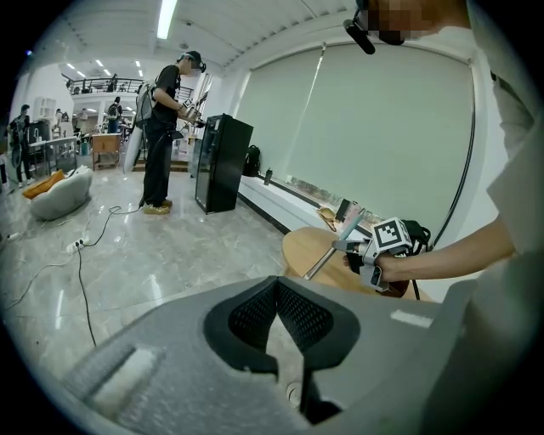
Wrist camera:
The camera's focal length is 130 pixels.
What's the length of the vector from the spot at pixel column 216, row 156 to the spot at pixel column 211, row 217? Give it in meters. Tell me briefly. I get 0.65 m.
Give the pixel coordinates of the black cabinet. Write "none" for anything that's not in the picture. column 223, row 161
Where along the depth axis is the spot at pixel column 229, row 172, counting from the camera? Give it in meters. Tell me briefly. I'd say 1.32 m.
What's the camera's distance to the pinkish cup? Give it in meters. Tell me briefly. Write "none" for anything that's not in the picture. none
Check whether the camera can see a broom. No.
